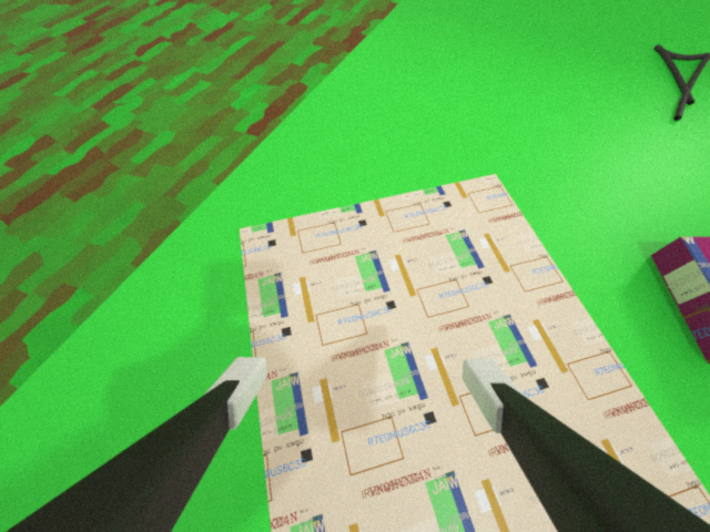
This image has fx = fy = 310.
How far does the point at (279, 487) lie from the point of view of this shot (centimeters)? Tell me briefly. I'd estimate 15.7 centimetres.
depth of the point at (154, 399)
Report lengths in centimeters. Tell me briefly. The camera is 17.7 centimetres from the point at (154, 399).
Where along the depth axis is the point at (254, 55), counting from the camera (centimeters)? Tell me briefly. Somewhere near 147.4 centimetres.
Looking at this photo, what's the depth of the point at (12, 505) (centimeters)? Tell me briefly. Roughly 15.4 centimetres.
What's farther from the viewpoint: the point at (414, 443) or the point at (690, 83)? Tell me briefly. It would be the point at (690, 83).
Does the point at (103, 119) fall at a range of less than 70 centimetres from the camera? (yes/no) no
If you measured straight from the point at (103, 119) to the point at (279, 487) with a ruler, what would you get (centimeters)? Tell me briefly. Around 163.0 centimetres.
